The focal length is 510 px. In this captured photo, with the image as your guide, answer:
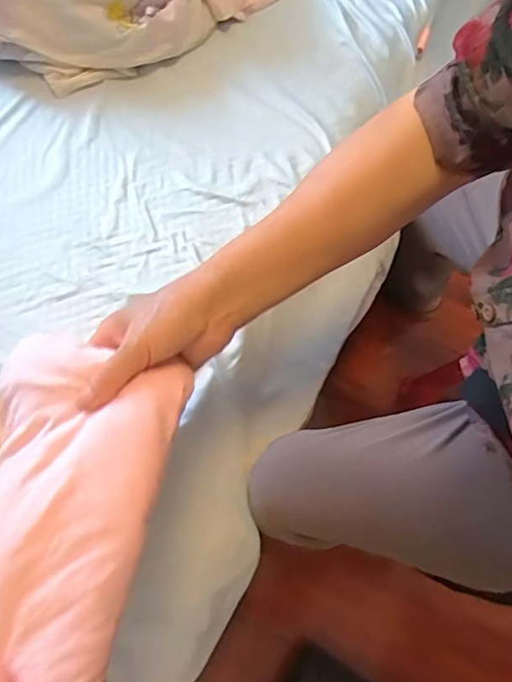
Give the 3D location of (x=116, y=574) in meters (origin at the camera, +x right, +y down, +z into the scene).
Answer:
(-0.086, 0.141, 0.313)

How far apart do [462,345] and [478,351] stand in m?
0.566

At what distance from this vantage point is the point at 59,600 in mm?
307

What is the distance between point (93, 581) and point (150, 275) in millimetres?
352

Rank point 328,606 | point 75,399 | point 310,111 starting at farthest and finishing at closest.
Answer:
1. point 328,606
2. point 310,111
3. point 75,399

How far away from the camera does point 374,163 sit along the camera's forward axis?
1.174 feet

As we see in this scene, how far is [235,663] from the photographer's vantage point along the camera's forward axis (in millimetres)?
869

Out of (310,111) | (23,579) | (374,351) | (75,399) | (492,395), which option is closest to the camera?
(23,579)

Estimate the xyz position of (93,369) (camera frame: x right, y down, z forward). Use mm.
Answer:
(-115, 19, 356)

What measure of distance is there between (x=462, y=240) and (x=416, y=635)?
28.15 inches

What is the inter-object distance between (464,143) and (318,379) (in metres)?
0.380

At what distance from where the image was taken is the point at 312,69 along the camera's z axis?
732 millimetres

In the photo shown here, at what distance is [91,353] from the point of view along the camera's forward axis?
365mm

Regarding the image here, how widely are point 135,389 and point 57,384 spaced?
0.058 meters

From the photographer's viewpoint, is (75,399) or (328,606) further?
(328,606)

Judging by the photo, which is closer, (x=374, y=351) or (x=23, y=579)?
(x=23, y=579)

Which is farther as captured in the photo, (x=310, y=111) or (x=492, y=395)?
(x=310, y=111)

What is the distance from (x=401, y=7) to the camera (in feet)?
2.621

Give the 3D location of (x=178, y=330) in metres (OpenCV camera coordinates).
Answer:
(-0.054, -0.008, 0.343)

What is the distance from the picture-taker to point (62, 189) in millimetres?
622

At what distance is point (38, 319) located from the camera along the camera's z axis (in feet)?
1.802

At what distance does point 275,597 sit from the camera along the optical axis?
93.3 centimetres

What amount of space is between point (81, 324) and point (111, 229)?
12.8 centimetres
